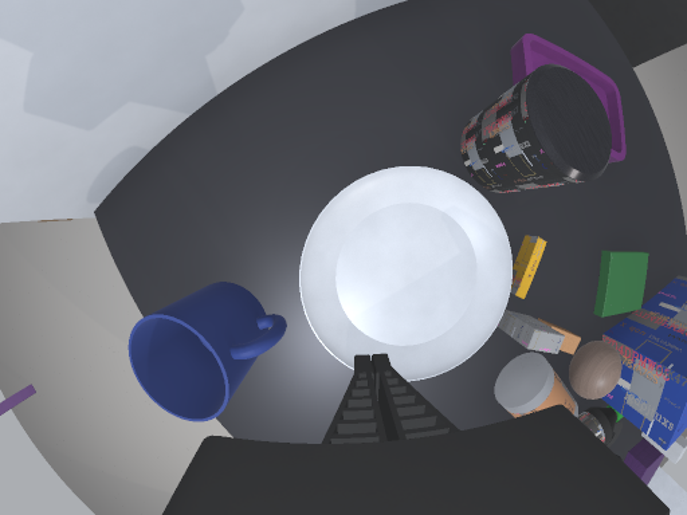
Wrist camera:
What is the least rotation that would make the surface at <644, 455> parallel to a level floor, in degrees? 90°.
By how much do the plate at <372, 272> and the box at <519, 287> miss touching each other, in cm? 0.4 cm.
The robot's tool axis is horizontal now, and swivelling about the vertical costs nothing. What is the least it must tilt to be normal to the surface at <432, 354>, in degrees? 62°.
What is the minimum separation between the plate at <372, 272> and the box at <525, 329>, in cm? 1.0 cm.
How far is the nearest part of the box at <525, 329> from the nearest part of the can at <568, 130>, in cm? 10.6 cm.
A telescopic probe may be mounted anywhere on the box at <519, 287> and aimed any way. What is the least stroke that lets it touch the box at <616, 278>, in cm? 11.1 cm.
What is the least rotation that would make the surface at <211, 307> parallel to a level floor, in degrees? 90°.
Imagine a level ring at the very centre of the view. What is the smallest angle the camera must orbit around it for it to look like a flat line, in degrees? 83°.
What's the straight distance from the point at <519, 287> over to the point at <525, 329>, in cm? 3.7 cm.
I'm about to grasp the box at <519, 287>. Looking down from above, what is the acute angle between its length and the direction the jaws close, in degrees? 66°.
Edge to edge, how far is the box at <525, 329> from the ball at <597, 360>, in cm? 7.5 cm.
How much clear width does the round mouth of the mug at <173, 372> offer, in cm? 7.4 cm.
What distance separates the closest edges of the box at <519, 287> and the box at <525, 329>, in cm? 1.6 cm.
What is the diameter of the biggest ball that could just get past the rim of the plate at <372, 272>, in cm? 17.6 cm.
